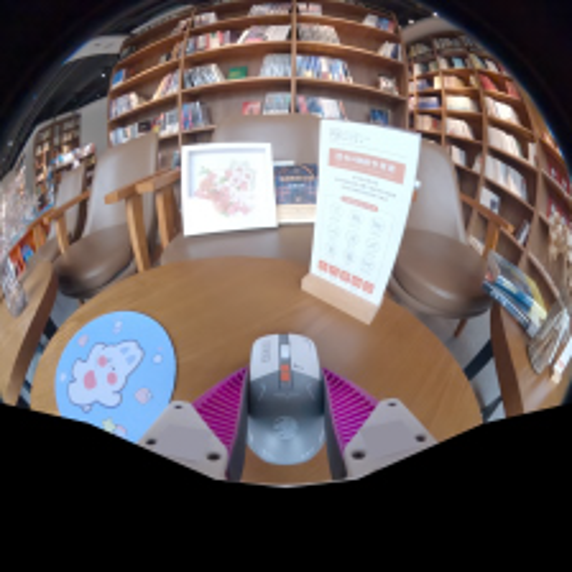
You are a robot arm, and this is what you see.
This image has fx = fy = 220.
Is the distance from the camera to the point at column 123, row 151 smaller than the distance from the camera to the point at column 182, row 289? Answer: no
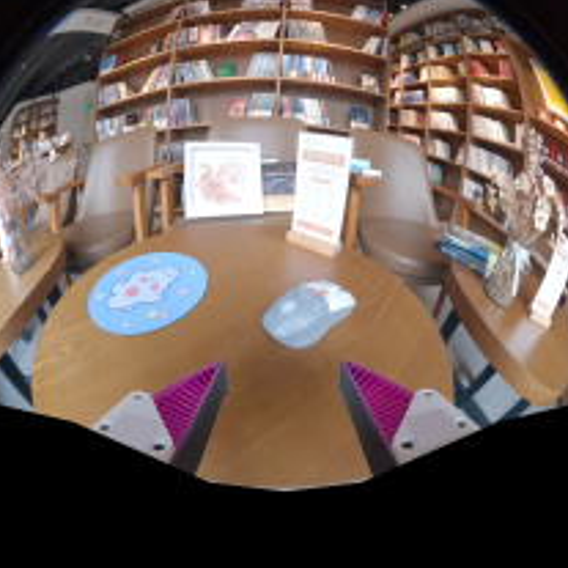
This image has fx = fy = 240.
Is the distance from the camera to the point at column 275, row 80 smaller than the distance from the camera to the point at column 229, row 349? Answer: no
